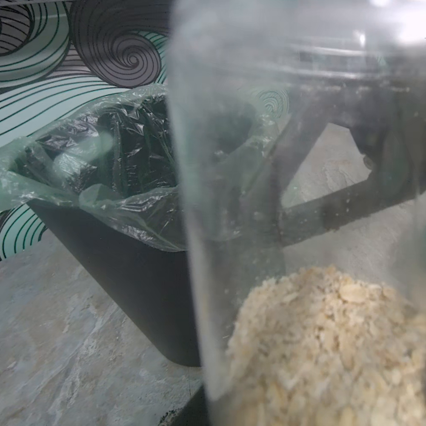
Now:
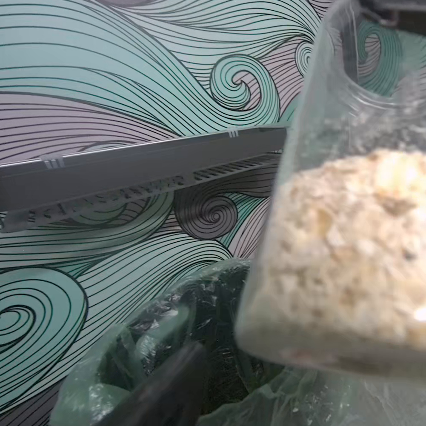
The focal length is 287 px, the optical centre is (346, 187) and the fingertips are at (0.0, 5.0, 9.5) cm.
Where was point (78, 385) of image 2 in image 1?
out of view
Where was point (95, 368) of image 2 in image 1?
[3, 168]
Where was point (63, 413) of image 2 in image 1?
out of view
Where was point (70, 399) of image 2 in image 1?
out of view
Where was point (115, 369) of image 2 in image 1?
[31, 175]
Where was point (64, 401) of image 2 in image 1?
out of view
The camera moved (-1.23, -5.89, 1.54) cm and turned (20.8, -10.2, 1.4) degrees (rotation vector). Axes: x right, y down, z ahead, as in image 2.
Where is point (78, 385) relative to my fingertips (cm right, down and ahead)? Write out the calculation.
In image 1: out of view, so can't triangulate
Depth by eye ≈ 20.9 cm
Right of the camera ≈ -19.6 cm
Down from the camera ≈ 13.6 cm
From the fingertips = (right, down, depth) - fingertips = (-19.6, 13.6, 20.9) - (0.0, 5.0, 9.5) = (-19.6, 8.6, 11.4) cm
Is that point where the fingertips would close? no
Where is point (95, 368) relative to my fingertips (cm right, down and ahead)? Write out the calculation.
In image 1: (3, 168)
Lens distortion: small, but non-square pixels can throw off triangulation
Depth by eye ≈ 22.6 cm
Right of the camera ≈ -19.9 cm
Down from the camera ≈ 13.4 cm
From the fingertips = (right, down, depth) - fingertips = (-19.9, 13.4, 22.6) - (0.0, 5.0, 9.5) = (-19.9, 8.4, 13.1) cm
Is that point where the fingertips would close? no
